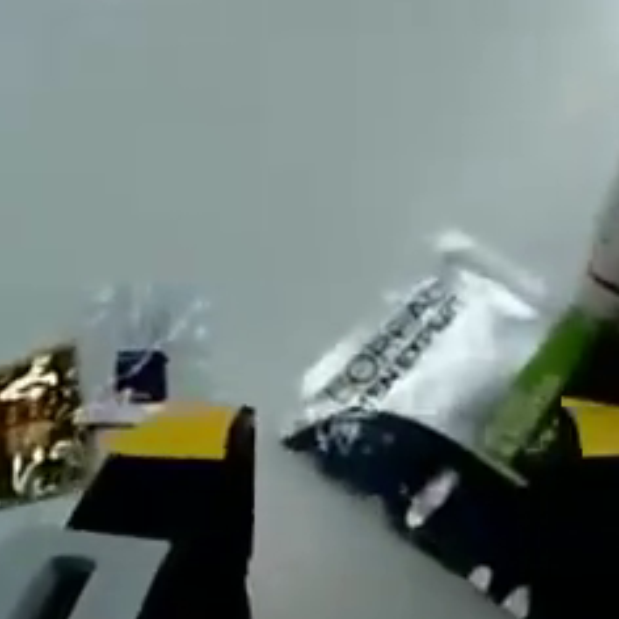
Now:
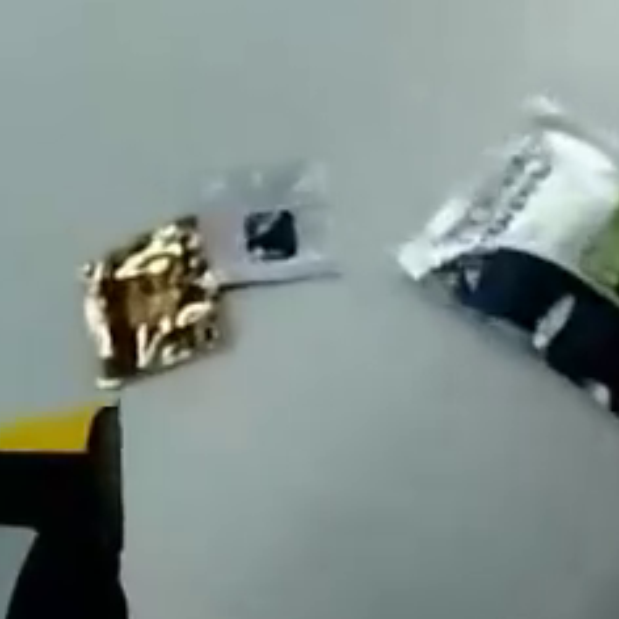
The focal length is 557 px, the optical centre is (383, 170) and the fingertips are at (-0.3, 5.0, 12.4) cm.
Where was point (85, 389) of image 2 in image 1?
out of view
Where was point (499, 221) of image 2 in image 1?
[382, 380]
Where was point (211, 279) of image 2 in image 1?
[81, 416]
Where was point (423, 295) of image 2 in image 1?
[292, 456]
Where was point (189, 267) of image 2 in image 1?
[62, 399]
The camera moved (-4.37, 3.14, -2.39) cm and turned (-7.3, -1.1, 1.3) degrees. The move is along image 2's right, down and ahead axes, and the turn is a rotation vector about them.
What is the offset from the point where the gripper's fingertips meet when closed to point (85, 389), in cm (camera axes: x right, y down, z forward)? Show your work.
Same point in image 1: out of view, so can't triangulate
Depth ≈ 19.4 cm
Right of the camera ≈ -12.4 cm
Down from the camera ≈ 9.1 cm
From the fingertips = (right, down, depth) - fingertips = (-12.4, 9.1, 19.4) - (-0.3, 5.0, 12.4) = (-12.1, 4.1, 7.0) cm
Is that point where the fingertips would close? no
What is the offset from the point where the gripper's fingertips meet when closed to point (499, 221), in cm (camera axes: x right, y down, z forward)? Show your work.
Same point in image 1: (382, 380)
Lens distortion: small
With the camera's turn undone = (382, 380) rotated by (7.3, 1.1, -1.3) degrees = (396, 302)
Shift in x = 396 - 499 = -103 px
Pixels from centre = 396 - 383 = 13 px
Depth = (focal length * move right - pixels from centre * move ahead) / shift = (557 * (-4.37) - 13 * (-2.39)) / (-103) = (-2434.09 - (-31.07)) / (-103) = -2403.02 / (-103) = 23.3 cm
Right of the camera ≈ 5.0 cm
Down from the camera ≈ 2.2 cm
From the fingertips = (right, down, depth) - fingertips = (5.0, 2.2, 23.3) - (-0.3, 5.0, 12.4) = (5.3, -2.8, 10.9) cm
Is that point where the fingertips would close? no
